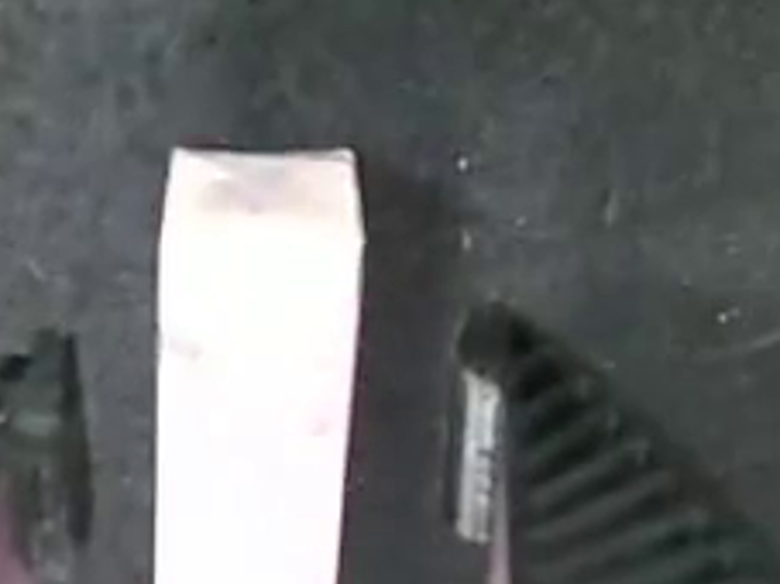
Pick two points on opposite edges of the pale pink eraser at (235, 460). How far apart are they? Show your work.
True span ≈ 1.5 cm
Edge pixels: (159, 457), (345, 466)
Span in pixels = √((345 − 159)² + (466 − 457)²) = 186 px
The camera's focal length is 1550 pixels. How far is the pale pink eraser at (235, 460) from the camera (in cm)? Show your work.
Distance from the camera = focal length × true span ÷ span in pixels = 1550 × 1.5 ÷ 186 = 12.5 cm
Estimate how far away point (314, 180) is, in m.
0.132
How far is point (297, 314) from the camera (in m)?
0.122
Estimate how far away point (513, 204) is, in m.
0.136
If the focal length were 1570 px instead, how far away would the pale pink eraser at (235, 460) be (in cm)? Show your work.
Distance from the camera = focal length × true span ÷ span in pixels = 1570 × 1.5 ÷ 186 = 12.7 cm
